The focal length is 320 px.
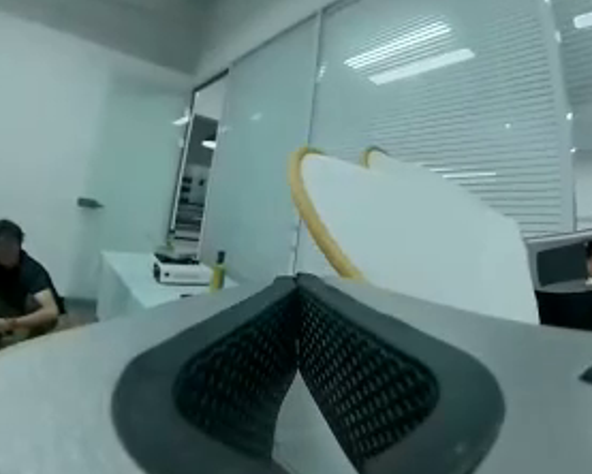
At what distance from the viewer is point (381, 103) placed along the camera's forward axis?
1.16 metres

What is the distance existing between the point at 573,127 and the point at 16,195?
3362 mm

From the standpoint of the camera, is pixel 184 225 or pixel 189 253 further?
pixel 184 225

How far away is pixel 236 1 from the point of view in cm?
228.1

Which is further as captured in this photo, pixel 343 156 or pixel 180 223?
pixel 180 223

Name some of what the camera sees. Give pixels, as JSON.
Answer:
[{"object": "slippers", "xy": [411, 220]}]

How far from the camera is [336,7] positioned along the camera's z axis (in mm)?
1345

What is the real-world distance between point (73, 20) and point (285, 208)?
8.702ft

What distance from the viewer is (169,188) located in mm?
2964

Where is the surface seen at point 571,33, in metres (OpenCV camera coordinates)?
(0.800, -0.497, 0.626)

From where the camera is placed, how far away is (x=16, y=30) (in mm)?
1810

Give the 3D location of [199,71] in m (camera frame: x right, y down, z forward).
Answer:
(-0.942, -1.546, 2.726)

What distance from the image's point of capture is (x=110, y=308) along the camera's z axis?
158.1cm

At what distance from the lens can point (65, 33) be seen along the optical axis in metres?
2.07

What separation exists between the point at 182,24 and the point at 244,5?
1.02m

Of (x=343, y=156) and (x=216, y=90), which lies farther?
(x=216, y=90)

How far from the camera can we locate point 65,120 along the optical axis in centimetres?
227.2

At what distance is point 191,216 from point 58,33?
210.6 cm
